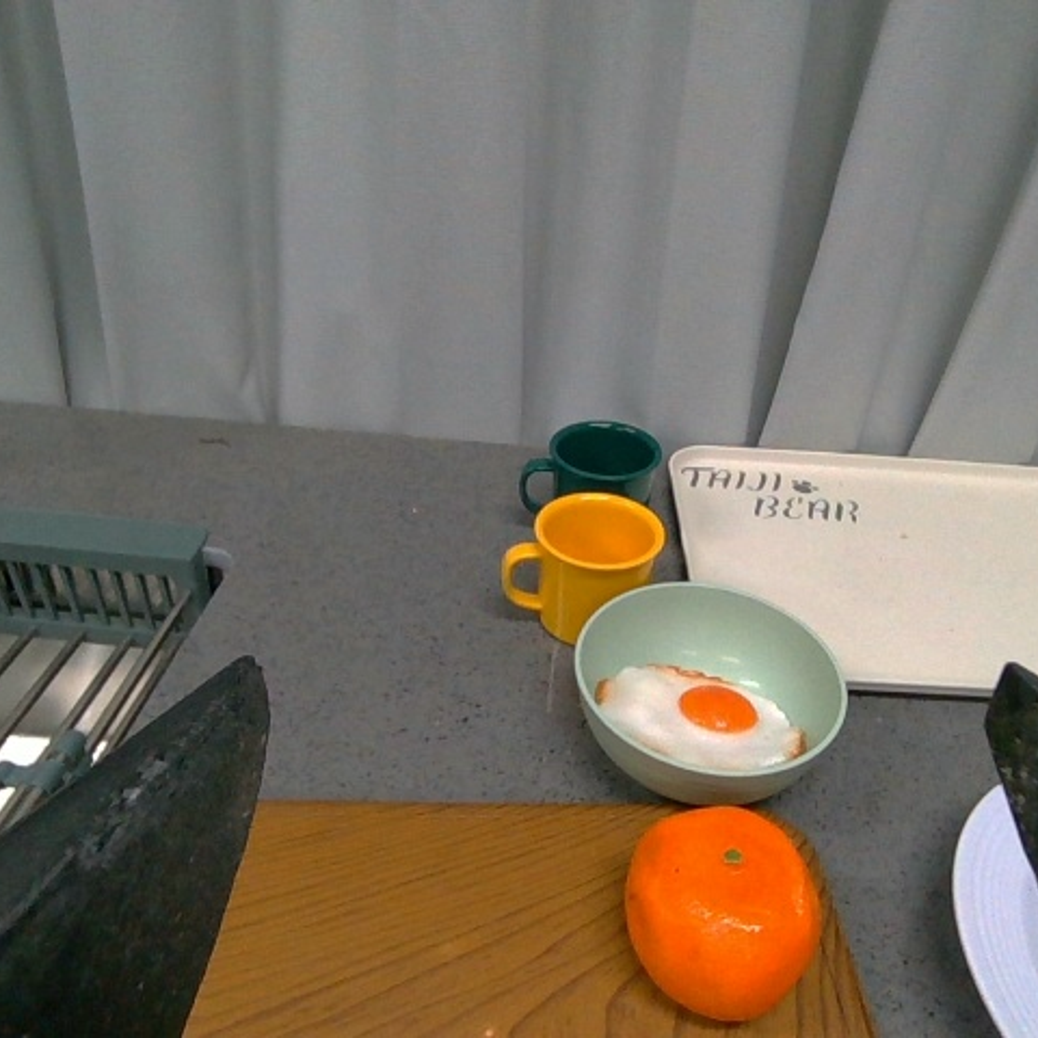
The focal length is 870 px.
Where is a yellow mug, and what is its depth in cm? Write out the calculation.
Pixel: (597, 546)
Edges: (539, 613), (630, 501)
Span in the image = √((630 - 539)² + (613 - 501)²) = 144 px
True span ≈ 9.0 cm
Depth = focal length · true span / span in the image = 870 · 9.0 / 144 = 54.4 cm
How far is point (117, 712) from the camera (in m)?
0.51
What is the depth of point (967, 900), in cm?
35.7
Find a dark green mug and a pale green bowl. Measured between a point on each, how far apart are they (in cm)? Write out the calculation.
Dark green mug: pixel (593, 455), depth ≈ 61.5 cm
Pale green bowl: pixel (723, 632), depth ≈ 48.7 cm
Offset across the image ≈ 12.9 cm
Depth offset = 61.5 - 48.7 = 12.8 cm
Total distance = √(offset across the image² + depth offset²) = √(12.9² + 12.8²) = 18.2 cm
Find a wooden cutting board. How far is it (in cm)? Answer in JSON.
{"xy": [377, 917], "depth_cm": 35.9}
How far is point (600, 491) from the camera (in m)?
0.56
